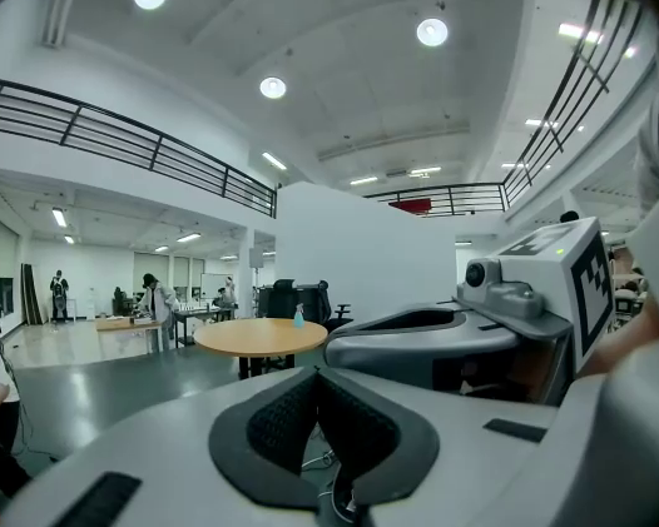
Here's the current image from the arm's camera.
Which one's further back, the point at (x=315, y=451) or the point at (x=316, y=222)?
The point at (x=316, y=222)
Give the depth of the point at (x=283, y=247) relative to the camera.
4.47 m
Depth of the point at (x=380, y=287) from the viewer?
3.54 m
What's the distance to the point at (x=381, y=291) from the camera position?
3.52 m
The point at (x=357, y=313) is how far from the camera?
3.59 m
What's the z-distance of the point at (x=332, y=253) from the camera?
3.96 m
